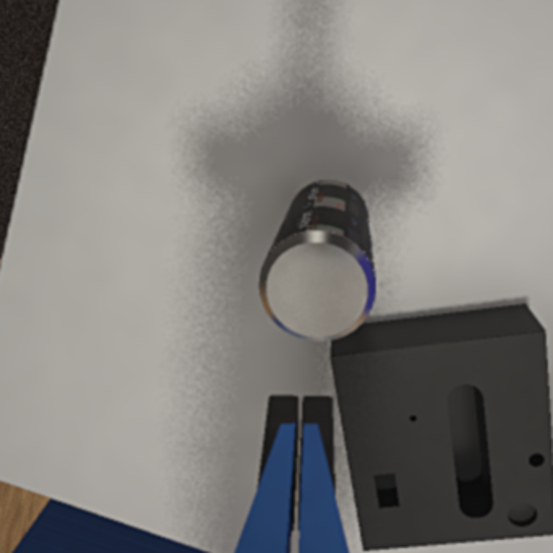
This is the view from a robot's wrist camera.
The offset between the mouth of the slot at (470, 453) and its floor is 0.037 m.
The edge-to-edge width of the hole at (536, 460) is 0.010 m.
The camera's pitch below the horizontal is 69°.
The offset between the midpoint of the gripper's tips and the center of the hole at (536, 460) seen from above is 0.201 m.
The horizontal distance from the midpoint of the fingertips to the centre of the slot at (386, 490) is 0.181 m.
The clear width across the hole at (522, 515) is 0.019 m.
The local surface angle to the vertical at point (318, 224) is 1°.
